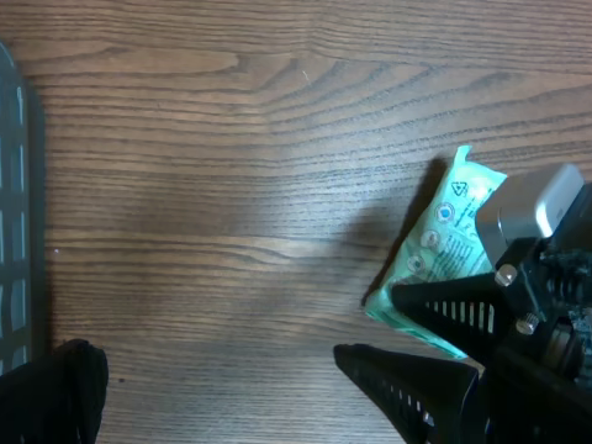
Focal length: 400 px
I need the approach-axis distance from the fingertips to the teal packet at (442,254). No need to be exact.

Still 14 cm.

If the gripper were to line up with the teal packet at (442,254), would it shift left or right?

The teal packet at (442,254)? right.

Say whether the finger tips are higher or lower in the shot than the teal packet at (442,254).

In the shot, the finger tips appear lower than the teal packet at (442,254).

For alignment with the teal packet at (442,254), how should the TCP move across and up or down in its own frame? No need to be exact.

The gripper should go 9 cm to the right and 5 cm down.

